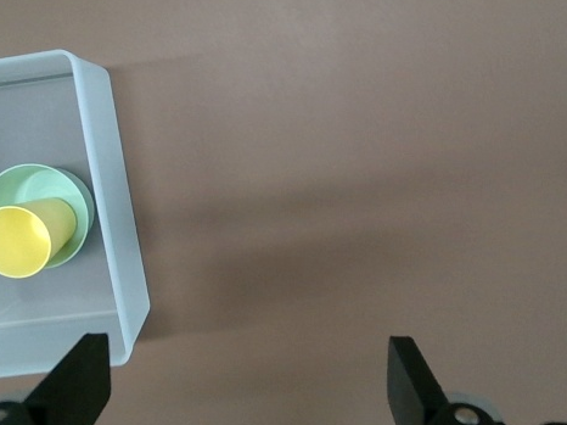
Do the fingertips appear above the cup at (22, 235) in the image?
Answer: No.
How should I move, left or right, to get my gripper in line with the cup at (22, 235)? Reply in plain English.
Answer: The cup at (22, 235) is positioned to the gripper's left.
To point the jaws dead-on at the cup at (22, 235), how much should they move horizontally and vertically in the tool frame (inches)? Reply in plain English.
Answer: Aligning the claw with the cup at (22, 235) in the gripper's own frame takes 10.1 in left and 1.5 in down.
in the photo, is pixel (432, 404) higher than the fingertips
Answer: No.
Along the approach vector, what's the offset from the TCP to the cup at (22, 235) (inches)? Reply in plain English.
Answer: In the pointing direction, the distance still to close between the jaws and the cup at (22, 235) is 12.4 in.
